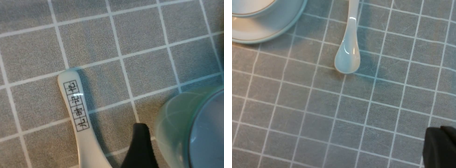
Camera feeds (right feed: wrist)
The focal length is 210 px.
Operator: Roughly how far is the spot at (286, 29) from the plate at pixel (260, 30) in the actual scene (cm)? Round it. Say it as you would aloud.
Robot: four centimetres
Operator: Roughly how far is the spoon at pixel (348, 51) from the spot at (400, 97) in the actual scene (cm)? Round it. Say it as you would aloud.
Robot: eleven centimetres
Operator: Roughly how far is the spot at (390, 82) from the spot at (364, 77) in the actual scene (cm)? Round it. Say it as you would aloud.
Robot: four centimetres
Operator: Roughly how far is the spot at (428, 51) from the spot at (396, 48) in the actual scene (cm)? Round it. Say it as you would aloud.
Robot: five centimetres
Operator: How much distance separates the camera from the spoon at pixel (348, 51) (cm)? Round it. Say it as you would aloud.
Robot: thirty-four centimetres
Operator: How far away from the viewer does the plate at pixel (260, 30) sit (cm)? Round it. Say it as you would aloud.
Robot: thirty-five centimetres
